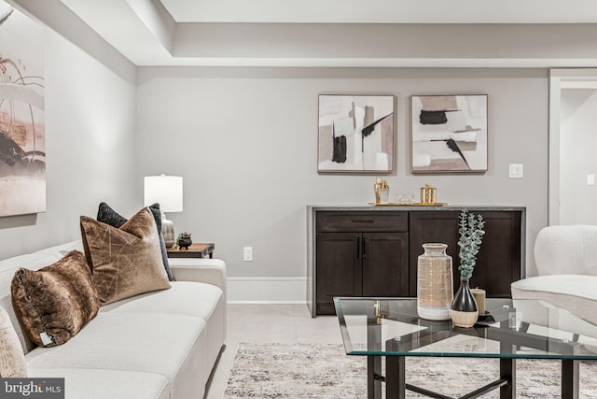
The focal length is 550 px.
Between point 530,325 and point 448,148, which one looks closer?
point 530,325

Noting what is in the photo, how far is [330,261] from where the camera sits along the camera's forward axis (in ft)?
14.2

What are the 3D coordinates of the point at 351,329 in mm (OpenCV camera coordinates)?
(212, 523, 2199)

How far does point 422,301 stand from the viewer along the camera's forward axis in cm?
230

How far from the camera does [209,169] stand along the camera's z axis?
4.82 meters

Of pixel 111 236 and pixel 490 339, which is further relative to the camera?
pixel 111 236

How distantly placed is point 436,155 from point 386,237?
97 cm

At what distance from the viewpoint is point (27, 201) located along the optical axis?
271cm

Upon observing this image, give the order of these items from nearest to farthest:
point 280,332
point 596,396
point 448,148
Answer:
point 596,396 < point 280,332 < point 448,148

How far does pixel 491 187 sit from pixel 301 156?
1706mm

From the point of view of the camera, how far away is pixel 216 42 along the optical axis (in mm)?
4457

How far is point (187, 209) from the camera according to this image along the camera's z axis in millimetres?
4816

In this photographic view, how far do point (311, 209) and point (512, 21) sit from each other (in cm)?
224

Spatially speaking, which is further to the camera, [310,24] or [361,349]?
[310,24]

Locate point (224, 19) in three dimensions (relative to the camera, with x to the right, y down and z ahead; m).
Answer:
(-0.59, -1.44, 4.35)

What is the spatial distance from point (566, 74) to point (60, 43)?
4077mm

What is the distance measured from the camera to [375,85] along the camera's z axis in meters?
4.82

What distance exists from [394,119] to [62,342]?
11.5 feet

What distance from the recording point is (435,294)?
224 centimetres

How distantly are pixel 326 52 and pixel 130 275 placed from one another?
262cm

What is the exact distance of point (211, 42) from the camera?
4457mm

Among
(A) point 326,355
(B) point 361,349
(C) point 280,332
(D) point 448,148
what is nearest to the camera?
(B) point 361,349

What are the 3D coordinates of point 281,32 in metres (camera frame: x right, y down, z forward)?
(-0.14, -1.37, 4.46)
